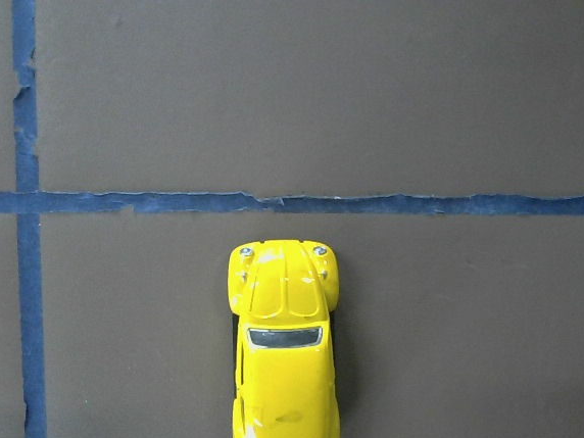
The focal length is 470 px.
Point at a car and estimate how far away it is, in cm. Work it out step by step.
Pixel: (284, 281)
Opposite edges: (235, 361), (333, 361)
Apparent span = 333 - 235 = 98 px
True span: about 4.1 cm
Distance from the camera = focal length * true span / apparent span = 470 * 4.1 / 98 = 19.7 cm
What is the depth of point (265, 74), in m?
0.219
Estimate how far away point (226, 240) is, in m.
0.222
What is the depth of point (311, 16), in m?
0.219
